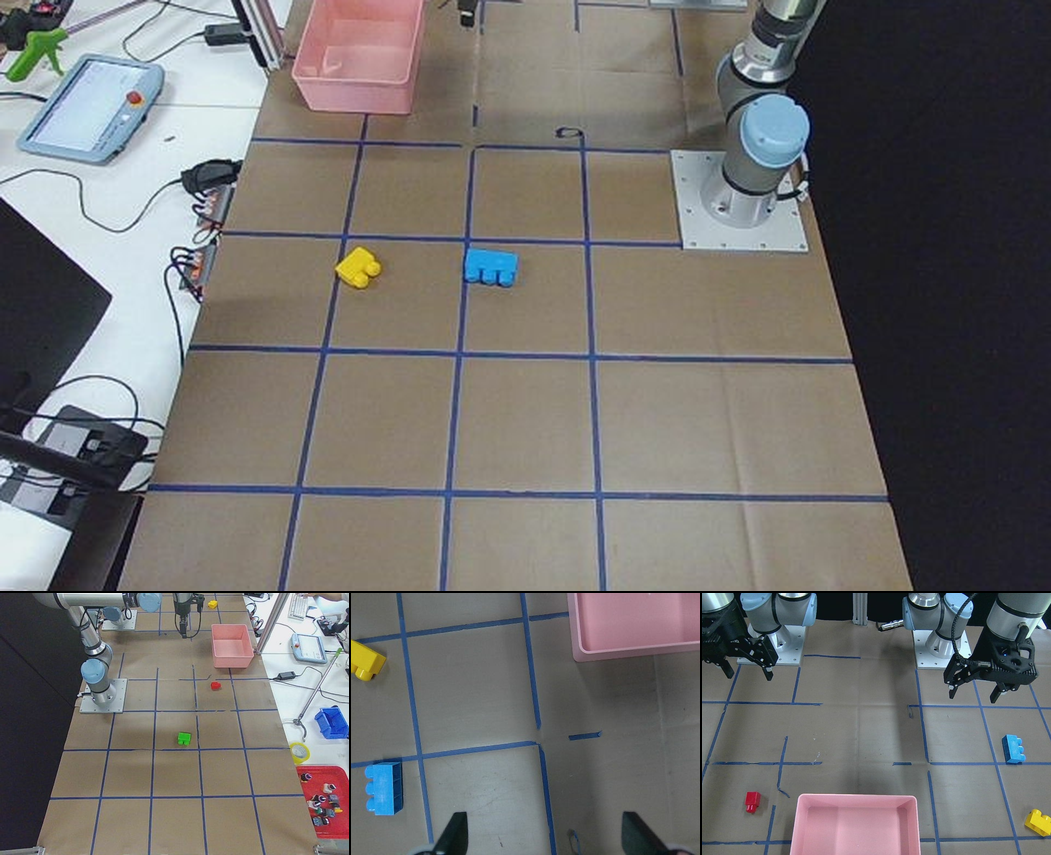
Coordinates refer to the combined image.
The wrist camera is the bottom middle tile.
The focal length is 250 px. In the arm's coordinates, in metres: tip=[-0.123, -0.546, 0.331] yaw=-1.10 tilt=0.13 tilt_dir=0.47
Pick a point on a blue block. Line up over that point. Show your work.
Blue block: pixel (384, 787)
Where the gripper would land: (534, 757)
Offset right in the picture ≈ -0.283 m
Offset up in the picture ≈ -0.049 m
Picture right, in the arm's axes = (cos(yaw), sin(yaw)) = (cos(-1.10), sin(-1.10)) = (0.454, -0.891)
Picture up, in the arm's axes = (-sin(yaw), cos(yaw)) = (0.891, 0.454)
Move = offset right × picture right + offset up × picture up = -0.283 × (0.454, -0.891) + (-0.049) × (0.891, 0.454) = (-0.172, 0.230) m
Goal = tip + move = (-0.123, -0.546) + (-0.172, 0.230) = (-0.295, -0.316) m
Length of the move = √((-0.172)² + 0.230²) = 0.287 m
Already lined up (within 0.02 m)? 0.287 ≥ 0.02, so no
